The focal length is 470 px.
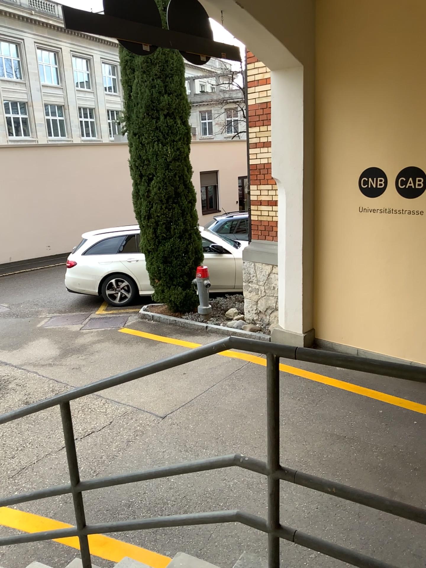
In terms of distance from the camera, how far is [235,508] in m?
3.21

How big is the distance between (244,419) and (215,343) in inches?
119

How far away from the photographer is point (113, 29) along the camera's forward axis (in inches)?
138

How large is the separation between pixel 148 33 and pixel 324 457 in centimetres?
371

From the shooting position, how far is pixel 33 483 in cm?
371

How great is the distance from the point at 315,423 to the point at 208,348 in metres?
3.02

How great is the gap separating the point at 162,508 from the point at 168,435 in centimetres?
97

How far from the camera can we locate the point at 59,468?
13.0 ft

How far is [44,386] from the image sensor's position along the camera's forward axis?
4.72m

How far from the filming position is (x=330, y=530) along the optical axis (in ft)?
10.3

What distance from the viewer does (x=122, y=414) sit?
15.4ft

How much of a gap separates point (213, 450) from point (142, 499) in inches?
31.7

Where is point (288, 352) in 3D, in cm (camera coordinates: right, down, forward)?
(24, 24, 148)

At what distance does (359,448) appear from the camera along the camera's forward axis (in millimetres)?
3949

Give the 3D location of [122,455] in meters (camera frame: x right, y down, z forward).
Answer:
(-0.76, 1.50, 3.99)

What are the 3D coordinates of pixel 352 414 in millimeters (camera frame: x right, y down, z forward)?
(1328, 1294, 4441)

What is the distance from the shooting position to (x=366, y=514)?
3281 mm
